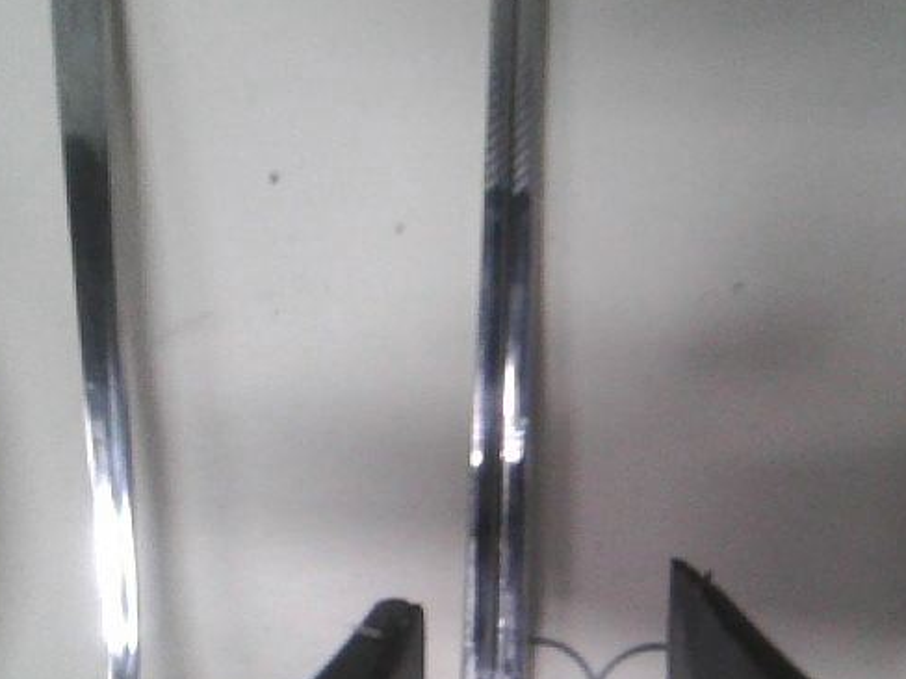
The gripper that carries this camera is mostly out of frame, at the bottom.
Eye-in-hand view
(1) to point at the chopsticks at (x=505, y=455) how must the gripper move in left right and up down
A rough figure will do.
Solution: left 8 mm and up 9 mm
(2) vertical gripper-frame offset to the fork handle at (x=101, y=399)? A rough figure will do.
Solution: up 17 mm
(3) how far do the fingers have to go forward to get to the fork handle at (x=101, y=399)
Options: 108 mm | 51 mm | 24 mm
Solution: 51 mm
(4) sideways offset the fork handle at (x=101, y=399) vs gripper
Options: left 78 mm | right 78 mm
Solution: left 78 mm
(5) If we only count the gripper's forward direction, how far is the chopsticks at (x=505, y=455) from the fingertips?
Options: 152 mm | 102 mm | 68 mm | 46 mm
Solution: 46 mm
